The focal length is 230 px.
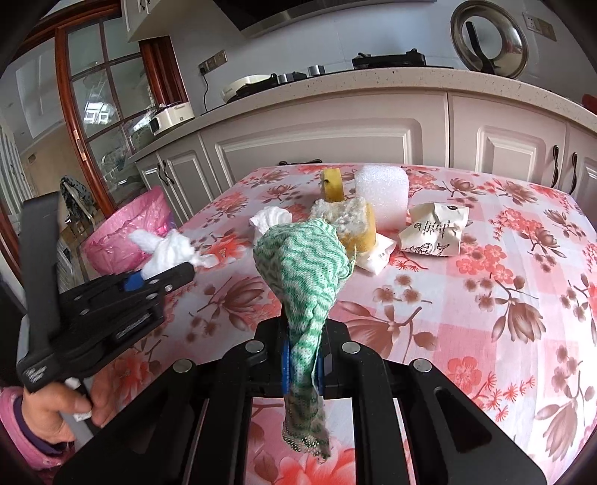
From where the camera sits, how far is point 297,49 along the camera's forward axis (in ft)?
2.601

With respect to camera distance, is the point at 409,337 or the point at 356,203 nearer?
the point at 409,337

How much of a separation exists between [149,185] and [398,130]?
1322 millimetres

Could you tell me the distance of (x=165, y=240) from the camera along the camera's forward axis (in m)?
0.191

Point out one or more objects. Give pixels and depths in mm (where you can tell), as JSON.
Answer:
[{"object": "crumpled printed paper wrapper", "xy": [435, 229], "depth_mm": 194}, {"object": "white foam block", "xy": [380, 193], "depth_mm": 238}, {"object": "pink floral tablecloth", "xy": [503, 260]}]

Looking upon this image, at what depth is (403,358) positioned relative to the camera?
146mm

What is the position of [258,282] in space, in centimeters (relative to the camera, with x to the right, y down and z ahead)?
(-4.7, 4.0, 24.9)

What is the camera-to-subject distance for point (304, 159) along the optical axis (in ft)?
1.858

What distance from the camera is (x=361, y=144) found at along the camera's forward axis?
18.26 inches

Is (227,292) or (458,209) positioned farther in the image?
(227,292)

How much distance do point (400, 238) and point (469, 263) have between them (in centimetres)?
8.4

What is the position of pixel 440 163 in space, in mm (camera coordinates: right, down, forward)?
(293, -173, 395)

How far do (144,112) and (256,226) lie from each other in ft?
5.401

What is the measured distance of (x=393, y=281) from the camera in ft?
0.672

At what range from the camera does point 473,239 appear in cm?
21.6

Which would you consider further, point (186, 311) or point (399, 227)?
point (399, 227)

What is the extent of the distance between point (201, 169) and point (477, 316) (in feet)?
2.994

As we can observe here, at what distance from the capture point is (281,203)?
1.285ft
